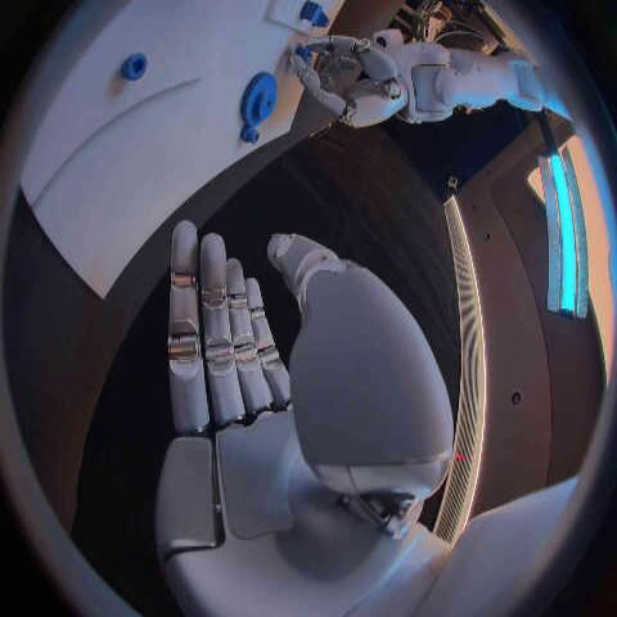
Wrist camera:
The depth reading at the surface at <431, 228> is 5.4 ft.
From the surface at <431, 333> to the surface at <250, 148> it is 4.8 ft.
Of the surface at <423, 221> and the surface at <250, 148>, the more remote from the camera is the surface at <423, 221>.
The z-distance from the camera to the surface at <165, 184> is 0.4 ft.
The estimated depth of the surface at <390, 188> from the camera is 4.6 ft.
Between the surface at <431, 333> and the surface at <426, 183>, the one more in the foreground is the surface at <431, 333>.
